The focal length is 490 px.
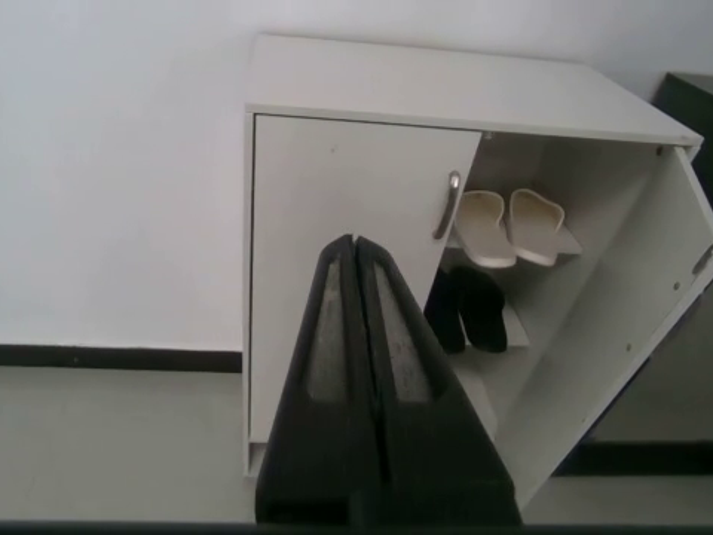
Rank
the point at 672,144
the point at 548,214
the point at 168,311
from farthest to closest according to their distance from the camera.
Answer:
the point at 168,311 → the point at 548,214 → the point at 672,144

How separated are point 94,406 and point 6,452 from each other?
0.17 meters

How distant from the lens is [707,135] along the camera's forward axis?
0.69 metres

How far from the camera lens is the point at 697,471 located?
3.663 feet

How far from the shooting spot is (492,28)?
2.245 feet

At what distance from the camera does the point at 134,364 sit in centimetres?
99.4

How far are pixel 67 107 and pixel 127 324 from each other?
1.444 ft

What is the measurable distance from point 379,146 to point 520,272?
1.580 ft

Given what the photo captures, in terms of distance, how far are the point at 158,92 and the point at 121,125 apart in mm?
78

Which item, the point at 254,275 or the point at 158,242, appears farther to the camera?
the point at 158,242

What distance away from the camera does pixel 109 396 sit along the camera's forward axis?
0.95 meters

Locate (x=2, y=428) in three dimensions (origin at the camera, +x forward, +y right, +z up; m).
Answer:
(0.867, -0.684, -0.312)

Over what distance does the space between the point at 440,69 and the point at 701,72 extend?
1.468 feet

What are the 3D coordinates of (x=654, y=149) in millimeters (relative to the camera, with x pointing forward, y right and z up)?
(583, 339, 135)

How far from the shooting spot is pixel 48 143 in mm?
686

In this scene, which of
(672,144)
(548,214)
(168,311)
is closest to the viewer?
(672,144)

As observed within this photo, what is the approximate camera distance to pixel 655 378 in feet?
2.63

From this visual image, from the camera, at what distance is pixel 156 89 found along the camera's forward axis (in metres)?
0.66

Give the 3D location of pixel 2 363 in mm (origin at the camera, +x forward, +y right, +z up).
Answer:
(944, -743, -201)

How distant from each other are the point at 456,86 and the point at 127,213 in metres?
0.55

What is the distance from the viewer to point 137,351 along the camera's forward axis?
97.1 cm

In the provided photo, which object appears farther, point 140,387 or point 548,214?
point 140,387

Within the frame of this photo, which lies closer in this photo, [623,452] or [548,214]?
[548,214]
